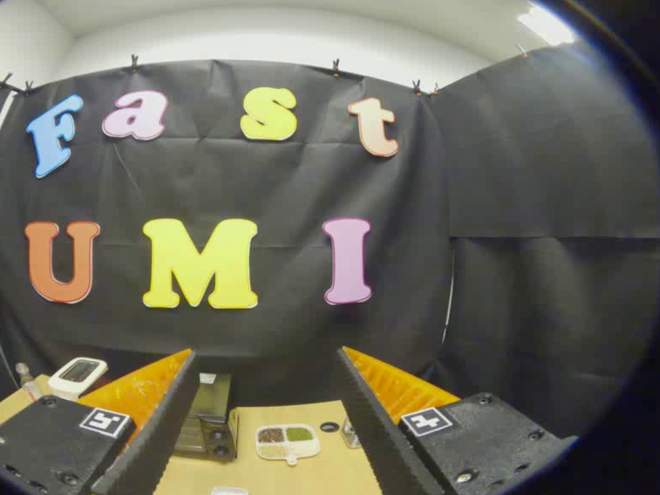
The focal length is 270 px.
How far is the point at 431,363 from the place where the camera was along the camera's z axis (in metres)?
0.944

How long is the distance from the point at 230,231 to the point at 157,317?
0.377 metres

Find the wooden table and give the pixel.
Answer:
[313, 493]

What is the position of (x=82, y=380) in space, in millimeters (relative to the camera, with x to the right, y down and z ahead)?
(-596, 407, 388)

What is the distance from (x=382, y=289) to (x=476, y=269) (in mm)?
362

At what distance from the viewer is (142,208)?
2.209 feet

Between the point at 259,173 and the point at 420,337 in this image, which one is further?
the point at 420,337

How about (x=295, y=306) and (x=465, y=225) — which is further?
(x=465, y=225)

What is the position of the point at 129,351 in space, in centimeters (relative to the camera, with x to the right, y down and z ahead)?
(-59.0, 37.6, 61.0)

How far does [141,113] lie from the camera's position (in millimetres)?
650

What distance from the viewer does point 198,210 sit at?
740mm

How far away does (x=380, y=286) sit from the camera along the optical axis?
89.6 centimetres

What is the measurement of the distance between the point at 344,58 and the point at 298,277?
3.441ft

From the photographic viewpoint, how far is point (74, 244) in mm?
571

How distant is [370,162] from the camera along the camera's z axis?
0.908 m

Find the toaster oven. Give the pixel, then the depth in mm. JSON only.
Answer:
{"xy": [209, 424], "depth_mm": 365}

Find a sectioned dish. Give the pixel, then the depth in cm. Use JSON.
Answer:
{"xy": [287, 441], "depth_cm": 51.7}

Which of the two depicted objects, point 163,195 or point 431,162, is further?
point 431,162

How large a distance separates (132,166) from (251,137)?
40.3cm

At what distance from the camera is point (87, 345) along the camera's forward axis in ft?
1.793
